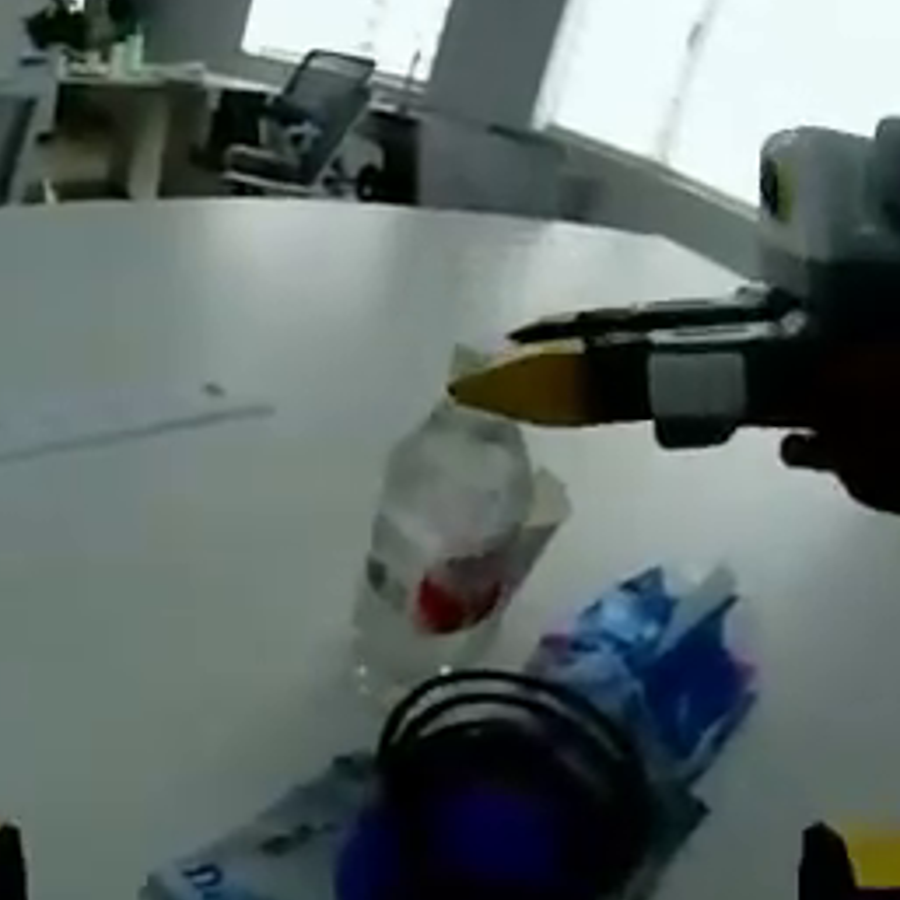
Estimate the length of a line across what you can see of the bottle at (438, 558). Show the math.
Real size ~ 6.2 cm
Endpoints: (372, 543), (516, 576)
Apparent size = sqrt((516 - 372)**2 + (576 - 543)**2) = 148 px
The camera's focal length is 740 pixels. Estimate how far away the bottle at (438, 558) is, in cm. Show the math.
Distance = focal length * real size / apparent size = 740 * 6.2 / 148 = 31.0 cm
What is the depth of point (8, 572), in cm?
34.1
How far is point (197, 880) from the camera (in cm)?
23.6
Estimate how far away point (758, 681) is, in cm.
40.4
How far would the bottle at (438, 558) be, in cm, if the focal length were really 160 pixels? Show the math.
Distance = focal length * real size / apparent size = 160 * 6.2 / 148 = 6.7 cm
